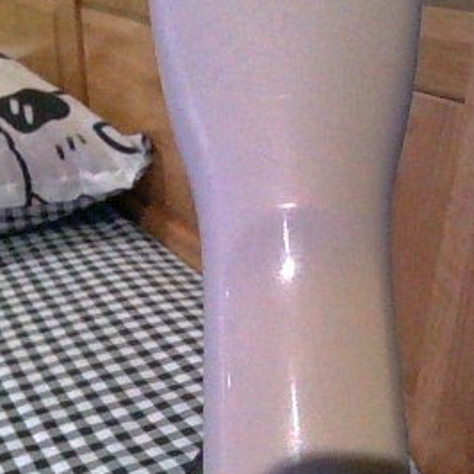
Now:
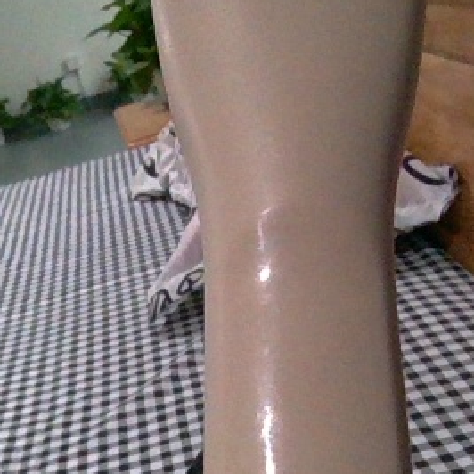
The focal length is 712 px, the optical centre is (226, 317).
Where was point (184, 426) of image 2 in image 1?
out of view
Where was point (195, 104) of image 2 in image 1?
moved
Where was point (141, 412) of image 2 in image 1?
out of view
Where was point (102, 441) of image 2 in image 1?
out of view
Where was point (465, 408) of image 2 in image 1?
[156, 367]
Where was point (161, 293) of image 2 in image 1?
out of view
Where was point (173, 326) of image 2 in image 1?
out of view
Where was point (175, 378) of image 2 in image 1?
out of view
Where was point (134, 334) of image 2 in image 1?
out of view
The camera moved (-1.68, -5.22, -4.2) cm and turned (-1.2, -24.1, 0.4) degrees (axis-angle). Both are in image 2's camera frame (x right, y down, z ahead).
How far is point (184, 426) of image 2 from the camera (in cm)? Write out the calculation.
Same point in image 1: out of view, so can't triangulate
Estimated depth: about 72.4 cm
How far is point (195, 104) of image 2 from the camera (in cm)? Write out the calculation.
Same point in image 1: it moved, so can't triangulate
Estimated depth: about 9.3 cm
